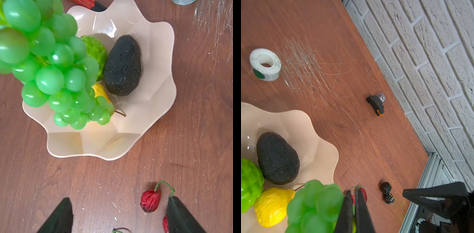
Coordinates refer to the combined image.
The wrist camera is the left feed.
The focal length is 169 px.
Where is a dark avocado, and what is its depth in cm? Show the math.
Pixel: (123, 66)
Edges: (122, 35), (122, 95)
Size in pixels = 95 − 35 = 60 px
Actual size ≈ 9.1 cm
Depth = focal length × actual size ÷ size in pixels = 169 × 9.1 ÷ 60 = 25.6 cm
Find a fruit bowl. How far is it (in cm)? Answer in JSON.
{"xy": [109, 143], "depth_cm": 25.6}
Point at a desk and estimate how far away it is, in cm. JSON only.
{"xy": [227, 132], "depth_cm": 24.6}
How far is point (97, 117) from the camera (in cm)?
21.4
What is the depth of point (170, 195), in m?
0.225
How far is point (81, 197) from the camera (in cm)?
28.6
